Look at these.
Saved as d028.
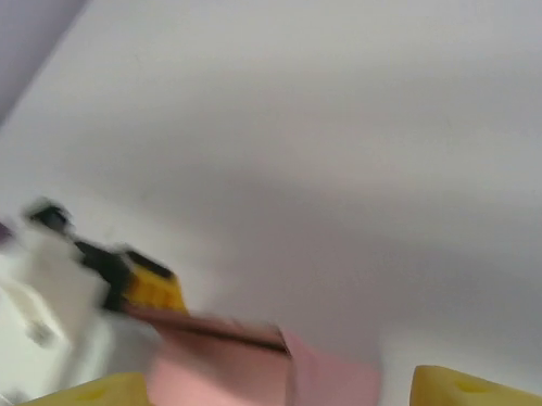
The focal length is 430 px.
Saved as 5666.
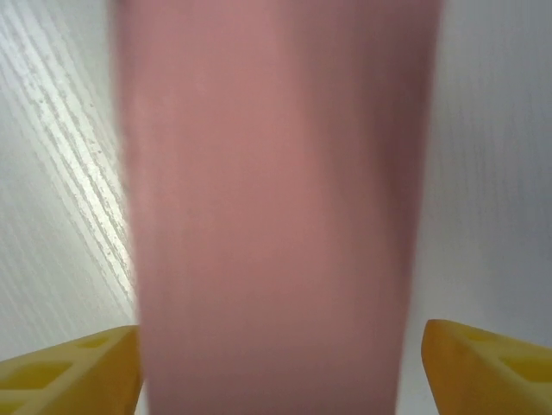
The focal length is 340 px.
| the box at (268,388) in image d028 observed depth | 16.0 centimeters |
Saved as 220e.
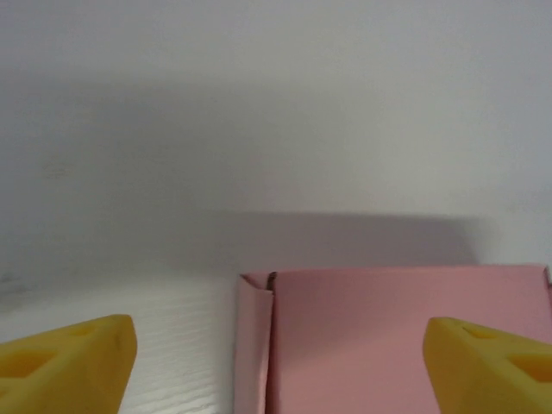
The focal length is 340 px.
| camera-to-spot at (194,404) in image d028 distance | 17.4 centimeters |
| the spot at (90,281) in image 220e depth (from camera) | 14.0 centimeters |
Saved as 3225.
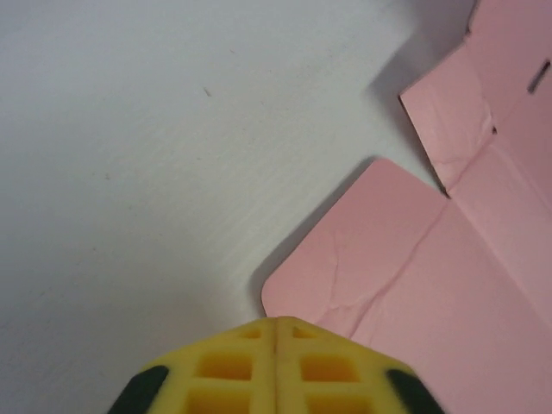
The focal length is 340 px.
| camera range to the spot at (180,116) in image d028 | 45.4 centimeters |
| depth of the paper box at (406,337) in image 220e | 13.1 centimeters |
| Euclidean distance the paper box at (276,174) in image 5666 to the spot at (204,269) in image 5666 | 5.4 centimeters |
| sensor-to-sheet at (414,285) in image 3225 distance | 13.0 centimeters |
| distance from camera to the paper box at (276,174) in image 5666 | 14.3 centimeters |
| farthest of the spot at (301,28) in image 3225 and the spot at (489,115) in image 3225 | the spot at (489,115) in image 3225 |
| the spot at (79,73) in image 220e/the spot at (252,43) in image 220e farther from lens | the spot at (252,43) in image 220e |
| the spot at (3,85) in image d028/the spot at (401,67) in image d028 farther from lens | the spot at (3,85) in image d028 |
